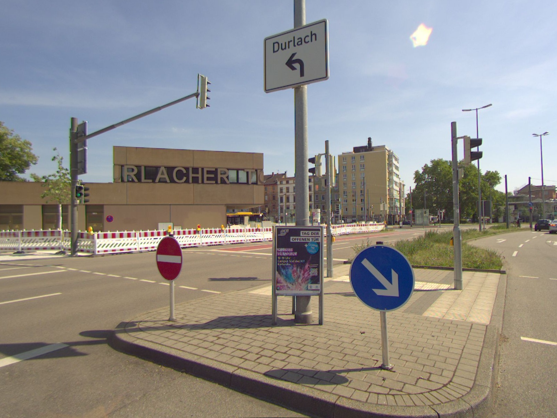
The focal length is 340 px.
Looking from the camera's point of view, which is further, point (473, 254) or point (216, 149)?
point (216, 149)

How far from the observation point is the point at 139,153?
29.0 m

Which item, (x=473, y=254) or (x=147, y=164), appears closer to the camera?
(x=473, y=254)

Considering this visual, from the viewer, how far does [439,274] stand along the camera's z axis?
883 centimetres

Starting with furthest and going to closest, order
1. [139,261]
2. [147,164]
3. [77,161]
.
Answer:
[147,164]
[77,161]
[139,261]

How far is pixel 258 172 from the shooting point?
3215 cm

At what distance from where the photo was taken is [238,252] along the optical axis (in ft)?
48.0

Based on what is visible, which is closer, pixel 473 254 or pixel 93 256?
pixel 473 254

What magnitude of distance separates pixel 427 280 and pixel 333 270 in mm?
2562

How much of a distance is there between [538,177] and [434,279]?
2070 inches

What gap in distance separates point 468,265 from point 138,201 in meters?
25.8

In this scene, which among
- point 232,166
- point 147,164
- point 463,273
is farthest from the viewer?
point 232,166

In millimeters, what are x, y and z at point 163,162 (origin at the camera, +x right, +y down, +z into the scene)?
(-9934, -3879, 29587)

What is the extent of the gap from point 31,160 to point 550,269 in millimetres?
78357

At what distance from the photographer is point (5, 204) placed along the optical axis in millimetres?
26280

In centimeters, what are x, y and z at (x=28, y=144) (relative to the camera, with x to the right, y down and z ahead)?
(-4927, -1231, 6790)

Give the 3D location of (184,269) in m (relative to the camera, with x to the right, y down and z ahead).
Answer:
(-2.69, 1.65, 9.80)

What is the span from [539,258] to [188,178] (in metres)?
25.3

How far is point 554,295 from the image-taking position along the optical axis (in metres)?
6.61

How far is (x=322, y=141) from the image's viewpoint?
8959 millimetres

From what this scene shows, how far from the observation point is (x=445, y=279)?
8.17m

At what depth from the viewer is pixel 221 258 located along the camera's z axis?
12.3 meters

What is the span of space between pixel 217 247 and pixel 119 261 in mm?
5685
